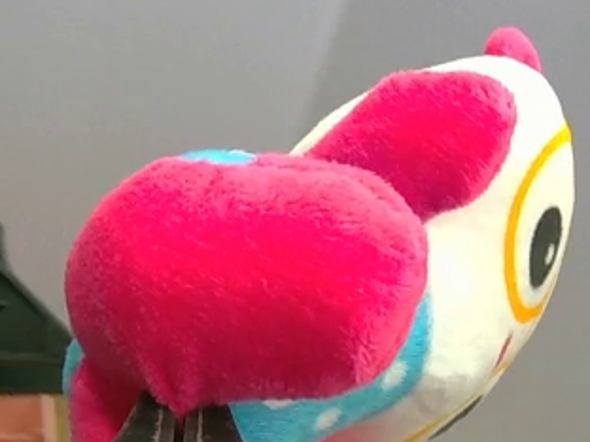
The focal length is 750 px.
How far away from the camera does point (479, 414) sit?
846mm

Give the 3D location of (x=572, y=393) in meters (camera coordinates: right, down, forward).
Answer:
(0.279, 0.176, 0.767)

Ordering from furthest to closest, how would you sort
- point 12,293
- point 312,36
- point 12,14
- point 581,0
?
point 312,36, point 581,0, point 12,14, point 12,293

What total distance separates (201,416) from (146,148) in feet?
2.43

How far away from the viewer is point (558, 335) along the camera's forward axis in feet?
2.54

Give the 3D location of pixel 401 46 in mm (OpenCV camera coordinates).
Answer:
(116, -192, 864)

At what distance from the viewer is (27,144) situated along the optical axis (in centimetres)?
72.4

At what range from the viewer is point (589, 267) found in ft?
2.45

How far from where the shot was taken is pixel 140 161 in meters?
0.84

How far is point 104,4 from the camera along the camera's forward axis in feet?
2.29

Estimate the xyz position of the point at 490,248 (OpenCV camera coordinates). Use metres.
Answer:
(0.041, 0.006, 0.163)

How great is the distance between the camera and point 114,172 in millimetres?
820

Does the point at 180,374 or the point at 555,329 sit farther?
the point at 555,329

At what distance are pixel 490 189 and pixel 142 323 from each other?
0.275 ft

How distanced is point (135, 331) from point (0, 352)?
199 millimetres

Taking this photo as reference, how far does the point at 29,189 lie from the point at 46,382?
429 mm

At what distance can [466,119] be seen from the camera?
153 mm

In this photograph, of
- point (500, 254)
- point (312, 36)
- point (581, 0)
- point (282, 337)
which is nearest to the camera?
point (282, 337)

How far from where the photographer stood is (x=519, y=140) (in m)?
0.17

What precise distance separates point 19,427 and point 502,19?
2.069 ft

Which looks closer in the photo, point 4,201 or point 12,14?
point 12,14

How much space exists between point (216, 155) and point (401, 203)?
1.27 inches

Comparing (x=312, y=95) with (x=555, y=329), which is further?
(x=312, y=95)
